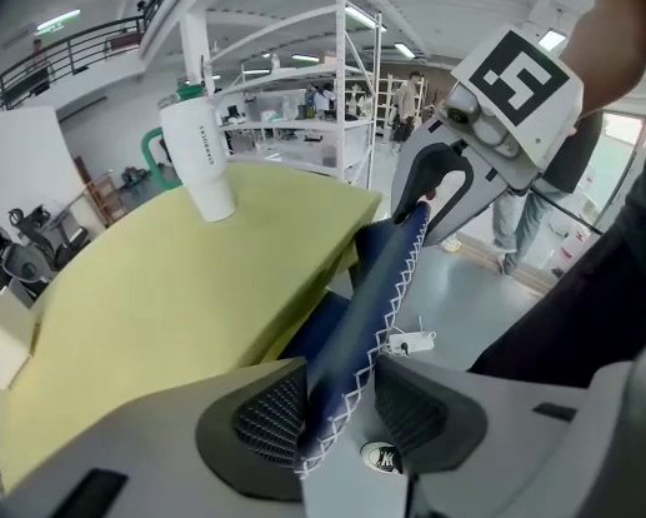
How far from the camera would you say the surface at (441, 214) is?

around 15.6 cm

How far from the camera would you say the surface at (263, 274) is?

around 24.8 cm

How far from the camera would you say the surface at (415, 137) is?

around 15.5 cm

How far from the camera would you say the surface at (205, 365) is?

around 16.3 cm

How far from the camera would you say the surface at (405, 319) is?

around 101.9 cm

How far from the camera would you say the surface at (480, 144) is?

around 11.1 cm

